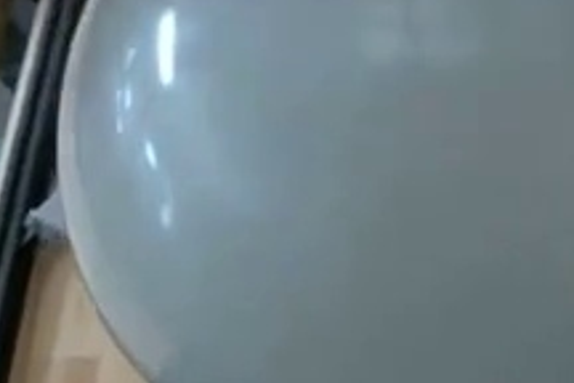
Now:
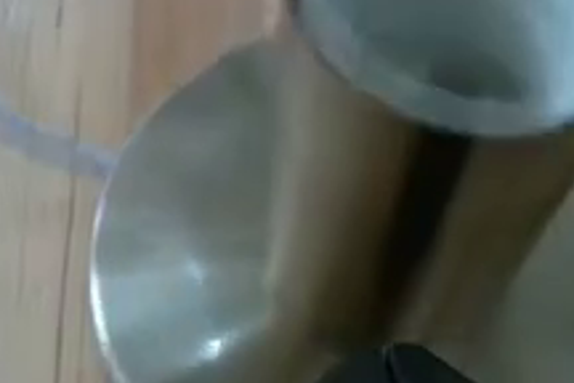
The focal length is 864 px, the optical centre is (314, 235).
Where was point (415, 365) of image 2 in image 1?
on the gripper
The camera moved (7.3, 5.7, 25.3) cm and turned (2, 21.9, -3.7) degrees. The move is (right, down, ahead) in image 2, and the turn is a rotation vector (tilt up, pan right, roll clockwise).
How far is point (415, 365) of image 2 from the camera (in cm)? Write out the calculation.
Match in image 1: it moves with the camera, so can't triangulate
Estimated depth ≈ 9.5 cm
